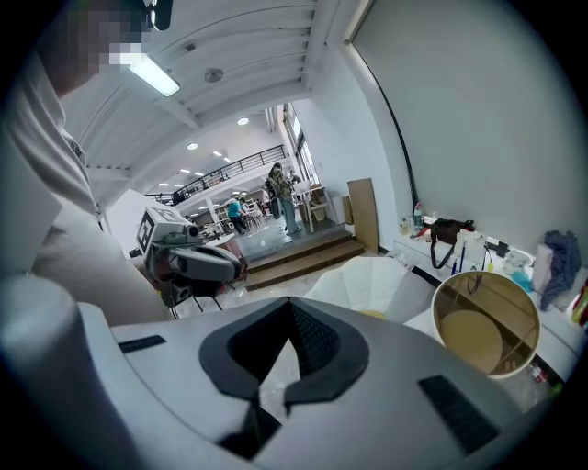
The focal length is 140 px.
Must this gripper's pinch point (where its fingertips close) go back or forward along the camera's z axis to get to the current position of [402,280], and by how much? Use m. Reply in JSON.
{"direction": "forward", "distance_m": 0.639}

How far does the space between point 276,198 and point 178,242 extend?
2.838 m

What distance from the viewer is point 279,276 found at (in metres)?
1.920

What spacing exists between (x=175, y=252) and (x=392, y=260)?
45.37 inches

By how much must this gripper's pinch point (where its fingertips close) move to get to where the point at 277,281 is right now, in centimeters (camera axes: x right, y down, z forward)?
(-21.5, 72.2, 181.7)

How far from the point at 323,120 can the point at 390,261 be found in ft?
7.809

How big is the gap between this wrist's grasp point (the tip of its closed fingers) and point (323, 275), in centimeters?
106.7

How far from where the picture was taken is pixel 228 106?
1835mm

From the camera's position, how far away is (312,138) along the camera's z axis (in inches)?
112.06

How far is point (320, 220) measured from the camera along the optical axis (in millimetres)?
3268

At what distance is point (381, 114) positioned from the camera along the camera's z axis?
100.6 cm

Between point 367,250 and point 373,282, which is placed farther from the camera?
point 367,250

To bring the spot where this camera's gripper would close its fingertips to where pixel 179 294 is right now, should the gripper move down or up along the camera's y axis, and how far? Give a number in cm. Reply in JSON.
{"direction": "down", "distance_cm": 4.8}

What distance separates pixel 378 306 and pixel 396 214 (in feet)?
3.139

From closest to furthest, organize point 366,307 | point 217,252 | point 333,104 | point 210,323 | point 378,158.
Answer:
point 210,323, point 217,252, point 366,307, point 378,158, point 333,104

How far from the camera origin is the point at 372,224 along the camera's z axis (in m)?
1.748

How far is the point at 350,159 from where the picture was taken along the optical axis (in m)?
1.792

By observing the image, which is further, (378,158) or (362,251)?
(362,251)

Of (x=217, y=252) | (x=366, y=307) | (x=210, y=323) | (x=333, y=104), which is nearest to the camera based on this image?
(x=210, y=323)

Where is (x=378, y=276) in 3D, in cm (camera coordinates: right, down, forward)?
(61.6, 35.4, 88.0)

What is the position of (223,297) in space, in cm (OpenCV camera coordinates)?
(-107.9, 110.6, 192.5)

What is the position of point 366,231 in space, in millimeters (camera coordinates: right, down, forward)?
(1119, 62, 1970)

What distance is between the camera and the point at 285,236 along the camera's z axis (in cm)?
305.5

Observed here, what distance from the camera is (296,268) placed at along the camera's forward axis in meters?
1.980

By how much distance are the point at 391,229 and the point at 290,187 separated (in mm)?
2159

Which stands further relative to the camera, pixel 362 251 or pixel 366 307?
pixel 362 251

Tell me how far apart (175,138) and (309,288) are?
341.2cm
